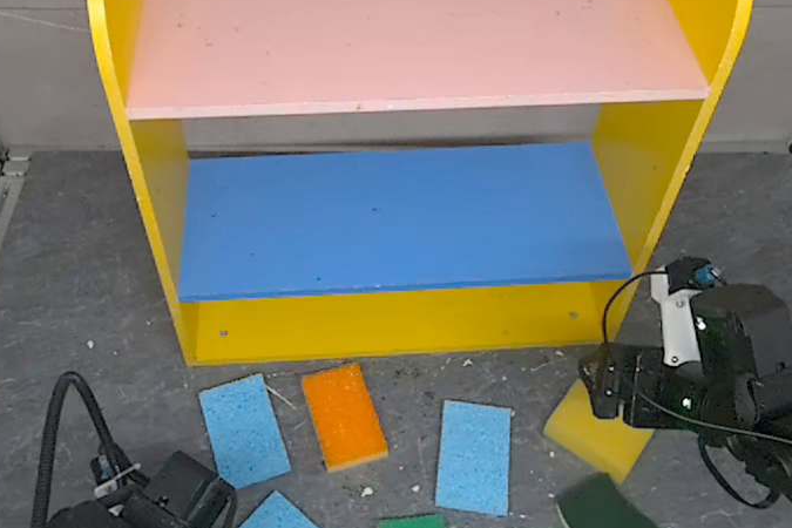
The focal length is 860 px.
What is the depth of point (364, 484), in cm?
91.6
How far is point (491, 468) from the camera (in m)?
0.915
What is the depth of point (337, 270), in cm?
91.6
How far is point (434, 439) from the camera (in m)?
0.943
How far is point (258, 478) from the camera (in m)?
0.913
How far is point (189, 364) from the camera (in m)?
0.995
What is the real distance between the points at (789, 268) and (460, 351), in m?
0.454
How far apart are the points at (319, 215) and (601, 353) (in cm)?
36.0
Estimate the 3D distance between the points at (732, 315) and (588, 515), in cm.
35.8
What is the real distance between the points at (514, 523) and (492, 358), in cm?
19.8
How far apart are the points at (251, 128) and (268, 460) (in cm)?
51.5
